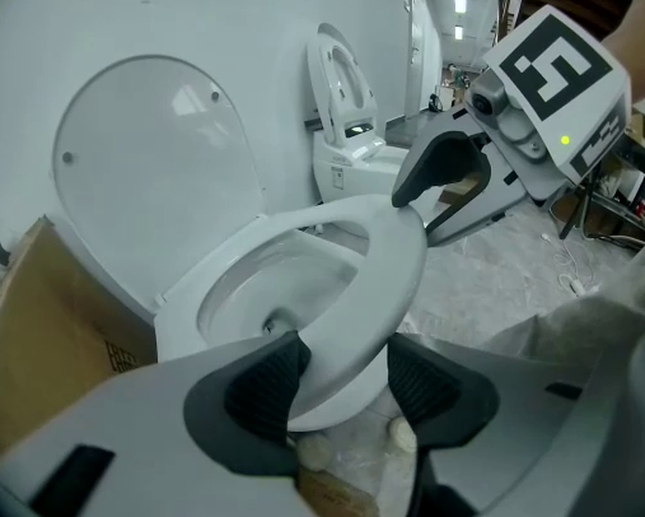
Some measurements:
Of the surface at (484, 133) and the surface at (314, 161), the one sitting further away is the surface at (314, 161).
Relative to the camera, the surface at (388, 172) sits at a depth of 69.2 centimetres.
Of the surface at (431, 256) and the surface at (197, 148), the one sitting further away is the surface at (431, 256).
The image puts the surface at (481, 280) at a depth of 75.6 centimetres.
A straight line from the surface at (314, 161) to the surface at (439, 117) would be 83.4 centimetres long.
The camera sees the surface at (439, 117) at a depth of 12.8 centimetres.
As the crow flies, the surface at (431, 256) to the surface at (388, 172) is 50.1 centimetres.
